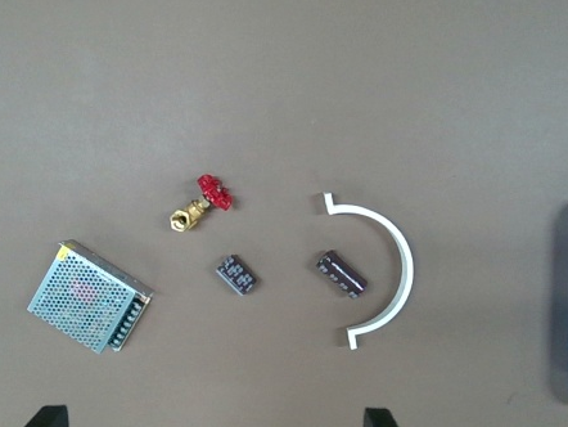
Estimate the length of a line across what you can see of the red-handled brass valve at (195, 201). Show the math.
True span ~ 7.3 cm
Opposite edges: (171, 214), (225, 187)
Span in the image = sqrt((225 - 171)**2 + (214 - 187)**2) = 60 px
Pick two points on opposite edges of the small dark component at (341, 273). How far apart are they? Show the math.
True span ~ 6.6 cm
Opposite edges: (322, 256), (362, 292)
Span in the image = sqrt((362 - 322)**2 + (292 - 256)**2) = 54 px
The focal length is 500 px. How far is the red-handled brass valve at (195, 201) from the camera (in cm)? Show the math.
Distance = focal length * true span / span in the image = 500 * 7.3 / 60 = 60.8 cm
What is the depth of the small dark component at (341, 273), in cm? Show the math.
Distance = focal length * true span / span in the image = 500 * 6.6 / 54 = 61.1 cm
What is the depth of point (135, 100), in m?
0.623
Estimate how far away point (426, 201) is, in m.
0.617
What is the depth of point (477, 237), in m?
0.619
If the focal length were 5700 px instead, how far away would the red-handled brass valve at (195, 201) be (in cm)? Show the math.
Distance = focal length * true span / span in the image = 5700 * 7.3 / 60 = 693.5 cm
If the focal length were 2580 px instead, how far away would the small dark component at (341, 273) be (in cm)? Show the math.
Distance = focal length * true span / span in the image = 2580 * 6.6 / 54 = 315.3 cm
